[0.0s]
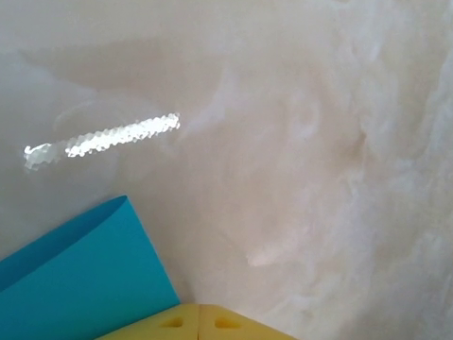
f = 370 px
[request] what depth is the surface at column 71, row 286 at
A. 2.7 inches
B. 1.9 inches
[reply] A
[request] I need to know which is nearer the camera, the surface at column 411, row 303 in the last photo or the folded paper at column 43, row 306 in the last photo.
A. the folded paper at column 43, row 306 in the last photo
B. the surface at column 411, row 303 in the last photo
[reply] A
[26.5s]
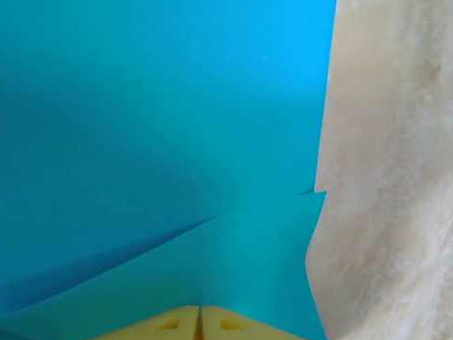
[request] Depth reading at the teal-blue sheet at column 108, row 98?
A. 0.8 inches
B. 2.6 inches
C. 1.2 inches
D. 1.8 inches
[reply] B
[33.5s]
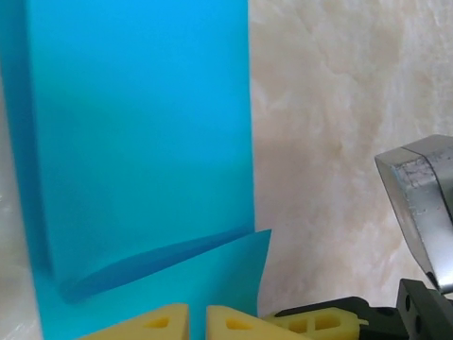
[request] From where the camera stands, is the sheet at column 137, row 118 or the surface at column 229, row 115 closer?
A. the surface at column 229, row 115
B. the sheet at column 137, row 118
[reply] B
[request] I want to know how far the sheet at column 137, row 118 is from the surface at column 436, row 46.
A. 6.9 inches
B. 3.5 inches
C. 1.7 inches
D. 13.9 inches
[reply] D
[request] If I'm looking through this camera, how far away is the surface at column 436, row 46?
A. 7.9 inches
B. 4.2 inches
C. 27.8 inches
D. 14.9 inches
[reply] D
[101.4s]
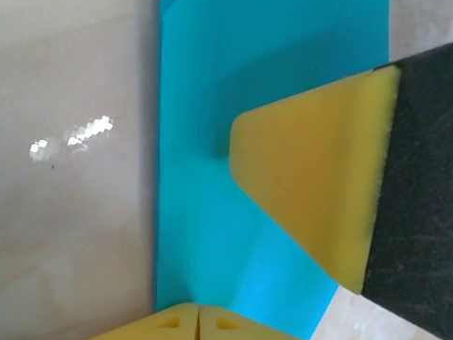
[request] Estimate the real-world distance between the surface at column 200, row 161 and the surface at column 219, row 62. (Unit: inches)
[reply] 1.0 inches
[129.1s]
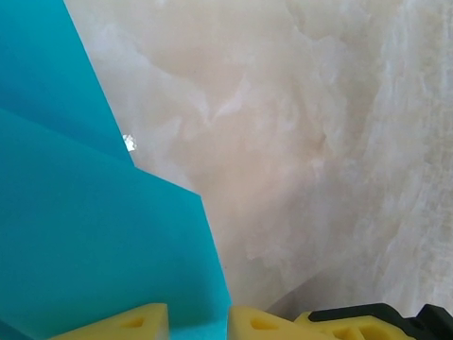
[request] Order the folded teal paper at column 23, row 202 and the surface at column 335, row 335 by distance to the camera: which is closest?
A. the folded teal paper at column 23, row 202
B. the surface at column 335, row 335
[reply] A
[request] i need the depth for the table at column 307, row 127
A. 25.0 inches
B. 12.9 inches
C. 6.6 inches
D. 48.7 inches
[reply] C
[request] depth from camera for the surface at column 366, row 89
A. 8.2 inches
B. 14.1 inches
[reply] A
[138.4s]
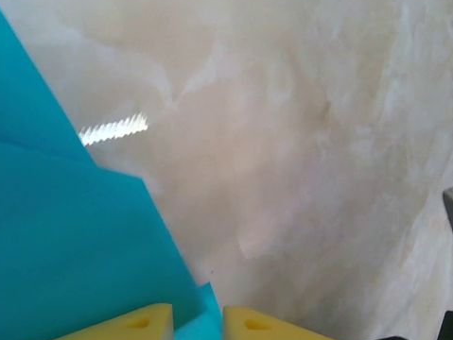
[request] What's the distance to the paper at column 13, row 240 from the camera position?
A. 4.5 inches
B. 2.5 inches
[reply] B
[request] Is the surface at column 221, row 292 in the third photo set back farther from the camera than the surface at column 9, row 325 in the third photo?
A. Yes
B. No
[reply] A
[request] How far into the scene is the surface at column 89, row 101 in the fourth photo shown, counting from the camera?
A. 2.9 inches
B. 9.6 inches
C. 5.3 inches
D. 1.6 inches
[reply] A
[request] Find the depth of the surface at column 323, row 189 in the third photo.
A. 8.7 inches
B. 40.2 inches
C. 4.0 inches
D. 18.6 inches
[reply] A
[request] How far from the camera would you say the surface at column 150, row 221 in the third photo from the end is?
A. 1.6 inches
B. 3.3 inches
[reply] B
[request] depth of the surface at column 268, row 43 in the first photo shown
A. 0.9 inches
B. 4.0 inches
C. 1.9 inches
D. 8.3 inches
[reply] B
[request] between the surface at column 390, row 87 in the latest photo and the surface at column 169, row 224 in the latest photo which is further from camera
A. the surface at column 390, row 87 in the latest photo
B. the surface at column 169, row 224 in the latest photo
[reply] A
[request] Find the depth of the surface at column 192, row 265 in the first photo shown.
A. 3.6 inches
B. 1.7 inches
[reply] A
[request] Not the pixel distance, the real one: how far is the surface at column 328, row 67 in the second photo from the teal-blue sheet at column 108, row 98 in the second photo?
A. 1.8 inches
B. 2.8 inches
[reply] B
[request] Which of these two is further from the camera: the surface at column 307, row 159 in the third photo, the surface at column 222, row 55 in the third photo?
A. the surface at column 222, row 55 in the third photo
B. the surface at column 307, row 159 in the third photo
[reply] B
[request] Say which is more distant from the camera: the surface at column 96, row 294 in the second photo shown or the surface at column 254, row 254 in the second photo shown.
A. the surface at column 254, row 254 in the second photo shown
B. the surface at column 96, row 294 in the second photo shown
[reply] A
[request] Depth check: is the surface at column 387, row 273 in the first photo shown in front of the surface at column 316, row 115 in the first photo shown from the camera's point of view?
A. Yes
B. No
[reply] B
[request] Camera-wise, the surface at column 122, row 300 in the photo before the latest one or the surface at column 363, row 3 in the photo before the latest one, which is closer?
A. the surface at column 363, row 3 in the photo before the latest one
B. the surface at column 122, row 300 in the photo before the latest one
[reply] B
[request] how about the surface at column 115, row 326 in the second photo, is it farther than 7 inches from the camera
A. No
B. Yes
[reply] A
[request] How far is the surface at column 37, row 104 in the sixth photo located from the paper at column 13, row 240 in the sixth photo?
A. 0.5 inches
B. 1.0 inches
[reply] B
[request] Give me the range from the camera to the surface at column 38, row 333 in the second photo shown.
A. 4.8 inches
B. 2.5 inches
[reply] B
